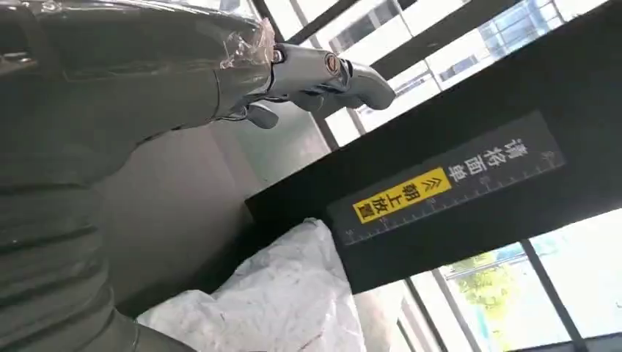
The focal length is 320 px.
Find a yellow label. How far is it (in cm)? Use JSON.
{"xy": [428, 185], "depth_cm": 28.1}
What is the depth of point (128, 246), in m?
0.23
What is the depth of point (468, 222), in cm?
27.3
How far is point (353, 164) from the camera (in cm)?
30.6
